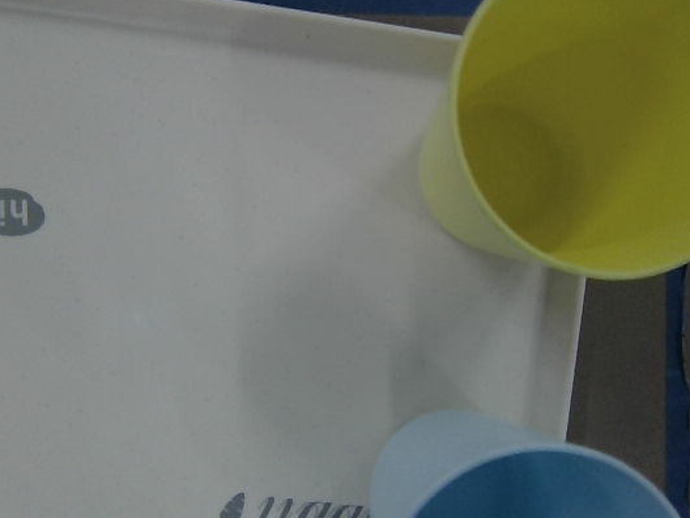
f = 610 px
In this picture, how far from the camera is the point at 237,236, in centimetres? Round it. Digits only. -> 21
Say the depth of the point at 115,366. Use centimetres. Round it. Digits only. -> 21
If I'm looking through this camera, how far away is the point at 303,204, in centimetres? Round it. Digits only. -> 22
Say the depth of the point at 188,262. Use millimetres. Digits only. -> 213
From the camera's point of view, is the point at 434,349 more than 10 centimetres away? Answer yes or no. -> Yes.
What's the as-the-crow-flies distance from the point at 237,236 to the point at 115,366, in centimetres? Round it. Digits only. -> 6
